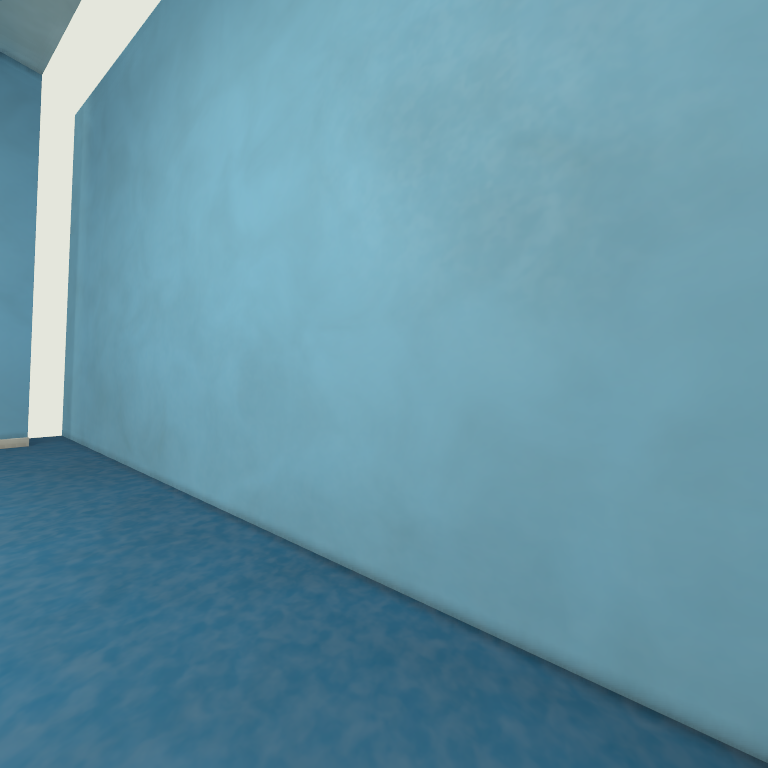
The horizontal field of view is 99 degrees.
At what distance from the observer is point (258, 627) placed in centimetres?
73.9

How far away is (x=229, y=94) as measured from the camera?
1.396m

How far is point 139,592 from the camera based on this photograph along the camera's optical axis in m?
0.836

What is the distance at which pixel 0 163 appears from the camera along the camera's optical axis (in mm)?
2135

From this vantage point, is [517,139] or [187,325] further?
[187,325]

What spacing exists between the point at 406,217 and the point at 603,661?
1090mm

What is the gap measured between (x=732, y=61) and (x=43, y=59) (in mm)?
3625

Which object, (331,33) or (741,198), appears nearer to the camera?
(741,198)

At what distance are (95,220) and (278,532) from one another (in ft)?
8.651

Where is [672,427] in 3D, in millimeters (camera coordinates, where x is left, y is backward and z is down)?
(-515, -583, 78)

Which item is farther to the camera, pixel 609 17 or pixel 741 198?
pixel 609 17

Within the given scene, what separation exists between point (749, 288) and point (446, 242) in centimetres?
56.7

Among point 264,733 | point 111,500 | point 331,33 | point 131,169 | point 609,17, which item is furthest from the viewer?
point 131,169

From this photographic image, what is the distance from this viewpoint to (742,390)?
536 mm

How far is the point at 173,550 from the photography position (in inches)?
40.92

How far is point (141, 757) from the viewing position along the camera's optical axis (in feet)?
1.577

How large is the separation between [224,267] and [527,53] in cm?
122.2

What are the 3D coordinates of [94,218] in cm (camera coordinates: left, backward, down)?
(206.2, -232.7, -117.9)

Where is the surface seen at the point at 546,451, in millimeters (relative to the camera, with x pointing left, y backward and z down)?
(-345, -694, 143)

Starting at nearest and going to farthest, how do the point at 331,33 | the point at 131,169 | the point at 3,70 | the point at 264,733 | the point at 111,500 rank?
1. the point at 264,733
2. the point at 331,33
3. the point at 111,500
4. the point at 131,169
5. the point at 3,70

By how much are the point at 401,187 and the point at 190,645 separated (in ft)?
3.947

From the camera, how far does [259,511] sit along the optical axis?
1.226 meters

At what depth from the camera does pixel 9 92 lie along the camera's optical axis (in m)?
2.153
